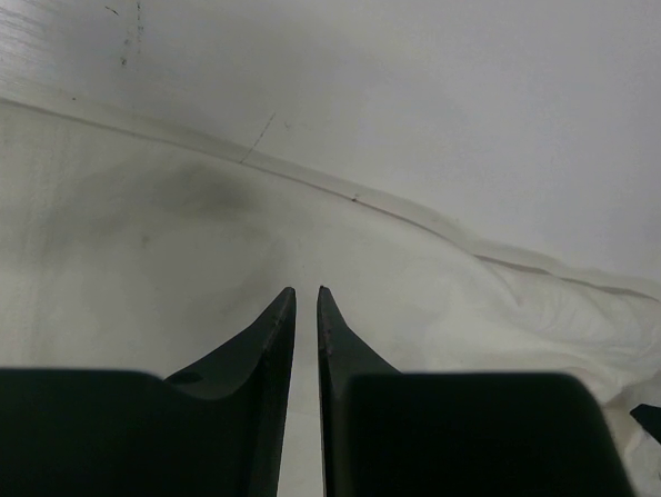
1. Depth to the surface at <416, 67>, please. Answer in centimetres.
approximately 18.3 cm
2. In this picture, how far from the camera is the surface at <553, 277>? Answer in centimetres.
approximately 28.0 cm
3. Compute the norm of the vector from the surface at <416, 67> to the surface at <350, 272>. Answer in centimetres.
approximately 9.6 cm
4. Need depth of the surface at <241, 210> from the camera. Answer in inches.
approximately 6.8 in
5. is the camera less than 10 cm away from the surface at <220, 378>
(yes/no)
yes
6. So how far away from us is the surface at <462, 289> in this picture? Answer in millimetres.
approximately 255 mm
